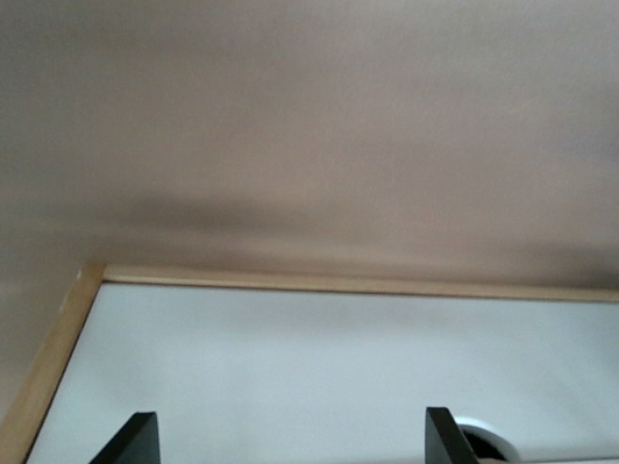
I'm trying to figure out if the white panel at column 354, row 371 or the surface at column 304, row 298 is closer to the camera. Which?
The white panel at column 354, row 371.
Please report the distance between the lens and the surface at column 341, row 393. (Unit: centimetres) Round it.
20 centimetres.
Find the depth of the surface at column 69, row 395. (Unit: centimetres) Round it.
17 centimetres.
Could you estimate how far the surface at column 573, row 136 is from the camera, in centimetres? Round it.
22 centimetres.
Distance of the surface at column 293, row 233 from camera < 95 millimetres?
No.
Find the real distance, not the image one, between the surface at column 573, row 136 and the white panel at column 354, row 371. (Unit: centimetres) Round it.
16 centimetres.
